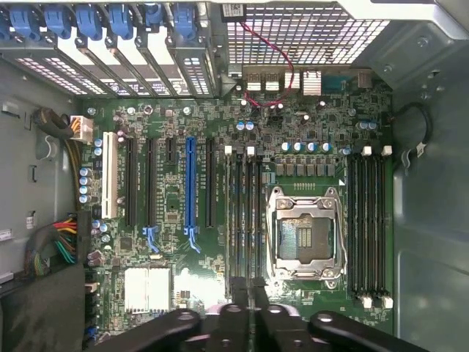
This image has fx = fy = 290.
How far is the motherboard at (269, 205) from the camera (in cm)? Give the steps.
Real size ≈ 31.8 cm
Edge pixels: (84, 207), (391, 205)
Size in the image = √((391 - 84)² + (207 - 205)²) = 307 px
Distance = focal length × real size / size in the image = 290 × 31.8 / 307 = 30.0 cm
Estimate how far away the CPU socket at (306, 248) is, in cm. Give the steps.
Real size ≈ 8.3 cm
Edge pixels: (306, 278), (307, 196)
Size in the image = √((307 - 306)² + (278 - 196)²) = 82 px
Distance = focal length × real size / size in the image = 290 × 8.3 / 82 = 29.4 cm
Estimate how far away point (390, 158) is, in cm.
29.6
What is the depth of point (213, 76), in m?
0.247
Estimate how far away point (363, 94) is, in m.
0.300
